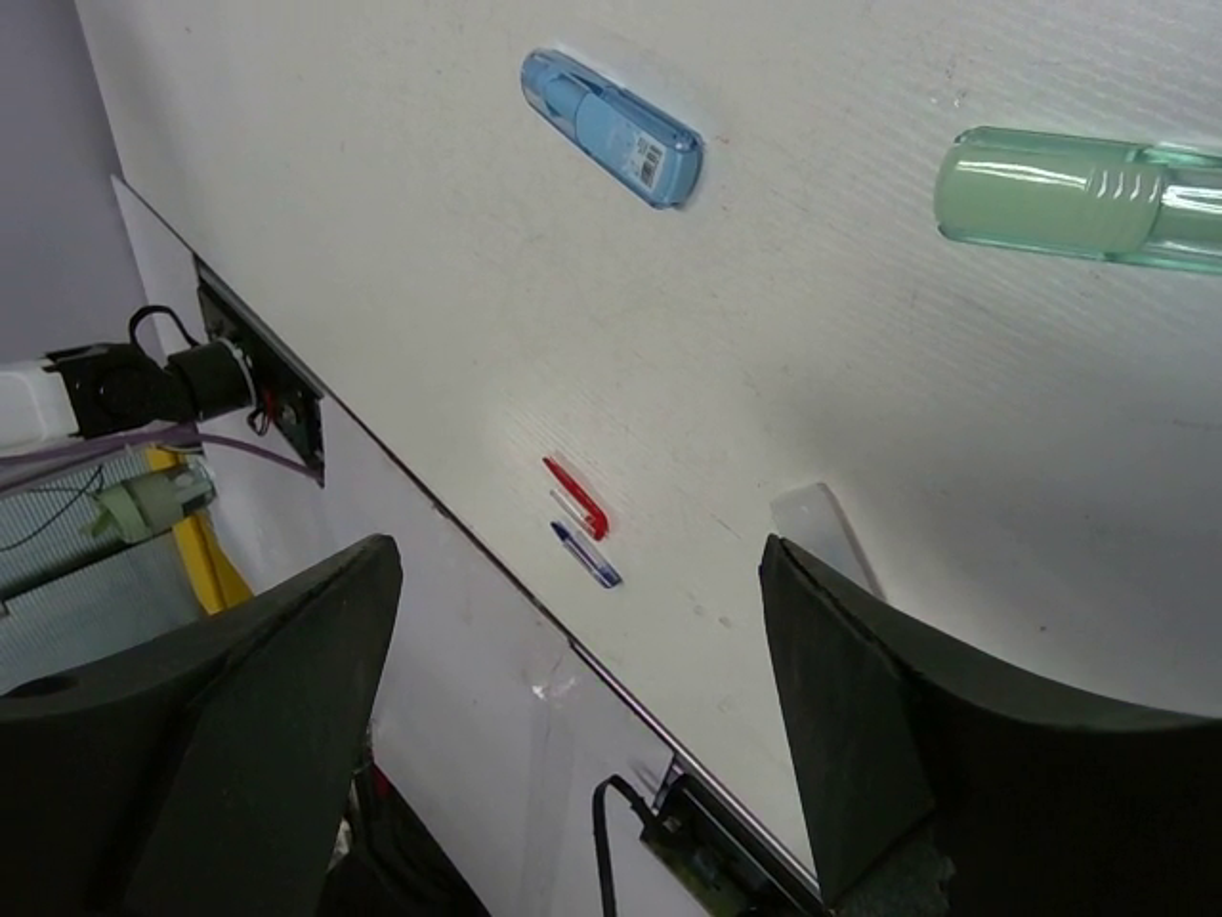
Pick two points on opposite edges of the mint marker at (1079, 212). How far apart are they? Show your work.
Actual size ≈ 2.6 cm
Endpoints: (1074, 257), (1088, 139)
Size in pixels = √((1088 − 1074)² + (257 − 139)²) = 119 px
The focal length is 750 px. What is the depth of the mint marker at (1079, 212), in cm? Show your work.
Distance = focal length × actual size ÷ size in pixels = 750 × 2.6 ÷ 119 = 16.4 cm
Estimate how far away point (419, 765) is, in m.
0.837
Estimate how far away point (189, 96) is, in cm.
54.9
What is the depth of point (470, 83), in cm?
31.9
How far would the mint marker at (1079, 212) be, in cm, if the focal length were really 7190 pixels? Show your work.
Distance = focal length × actual size ÷ size in pixels = 7190 × 2.6 ÷ 119 = 157.1 cm
